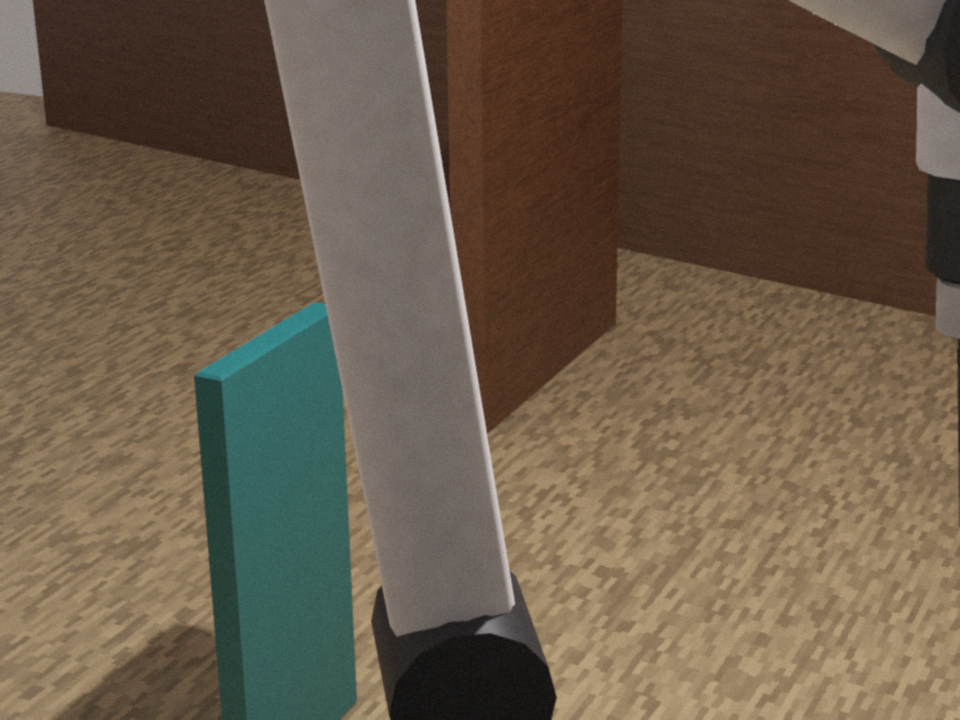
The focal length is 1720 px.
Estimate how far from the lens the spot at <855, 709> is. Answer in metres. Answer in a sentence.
The spot at <855, 709> sits about 2.72 m away.

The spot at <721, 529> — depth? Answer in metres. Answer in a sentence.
I'd estimate 3.29 m.

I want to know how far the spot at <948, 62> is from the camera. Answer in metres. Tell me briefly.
About 0.80 m.

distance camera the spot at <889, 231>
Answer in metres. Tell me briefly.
4.32 m or so.

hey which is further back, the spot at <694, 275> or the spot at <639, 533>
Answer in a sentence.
The spot at <694, 275> is the more distant one.

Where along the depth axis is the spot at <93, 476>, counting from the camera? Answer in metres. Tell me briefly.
Looks like 3.53 m.

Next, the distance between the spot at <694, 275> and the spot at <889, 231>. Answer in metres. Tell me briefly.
Approximately 0.55 m.

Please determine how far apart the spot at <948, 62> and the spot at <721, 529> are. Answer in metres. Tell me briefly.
Best guess: 2.54 m.

